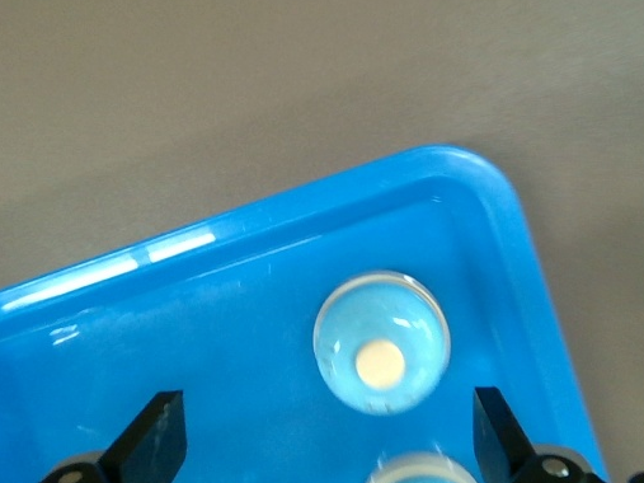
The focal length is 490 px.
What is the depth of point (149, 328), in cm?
25.5
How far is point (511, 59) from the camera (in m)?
0.24
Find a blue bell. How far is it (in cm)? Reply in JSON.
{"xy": [382, 357], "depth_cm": 20.6}
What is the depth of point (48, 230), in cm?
25.9
